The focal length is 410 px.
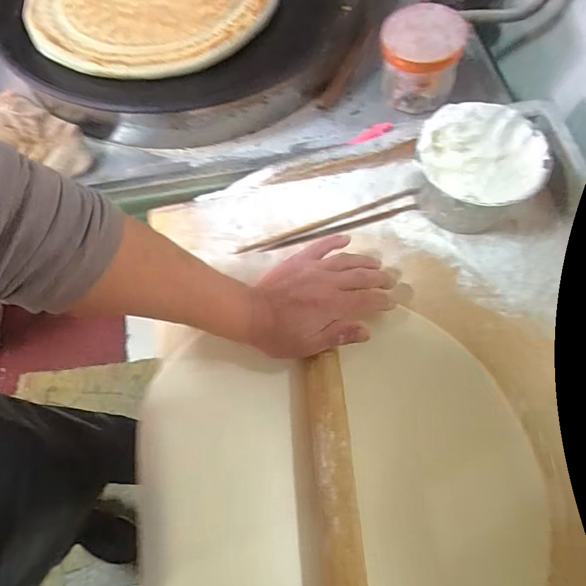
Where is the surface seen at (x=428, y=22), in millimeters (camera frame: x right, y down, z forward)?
(160, -317, 485)

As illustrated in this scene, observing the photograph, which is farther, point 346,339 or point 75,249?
point 346,339

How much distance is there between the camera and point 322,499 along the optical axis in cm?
35.5

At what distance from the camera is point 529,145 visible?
0.44m

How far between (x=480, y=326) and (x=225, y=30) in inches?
20.33

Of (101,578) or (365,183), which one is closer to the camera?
(365,183)

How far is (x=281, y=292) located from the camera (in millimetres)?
394

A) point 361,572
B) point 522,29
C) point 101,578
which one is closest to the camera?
point 361,572

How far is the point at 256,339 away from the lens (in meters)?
0.39

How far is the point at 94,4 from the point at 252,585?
778mm

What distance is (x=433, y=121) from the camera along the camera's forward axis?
1.455 ft

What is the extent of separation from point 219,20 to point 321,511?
2.072ft

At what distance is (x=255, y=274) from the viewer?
1.585ft

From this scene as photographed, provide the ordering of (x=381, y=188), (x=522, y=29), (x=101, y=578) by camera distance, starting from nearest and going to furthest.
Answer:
(x=381, y=188) → (x=522, y=29) → (x=101, y=578)

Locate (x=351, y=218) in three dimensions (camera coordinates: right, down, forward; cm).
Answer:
(7.1, -9.0, 49.8)

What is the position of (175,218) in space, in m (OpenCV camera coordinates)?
(-0.143, -0.091, 0.502)

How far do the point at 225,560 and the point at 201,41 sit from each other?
2.058 feet

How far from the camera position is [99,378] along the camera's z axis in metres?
1.24

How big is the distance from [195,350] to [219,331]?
0.07 m

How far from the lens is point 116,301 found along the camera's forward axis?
1.080 feet

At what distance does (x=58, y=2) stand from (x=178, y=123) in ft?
1.07

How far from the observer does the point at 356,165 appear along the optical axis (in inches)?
20.24

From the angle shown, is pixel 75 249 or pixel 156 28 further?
pixel 156 28
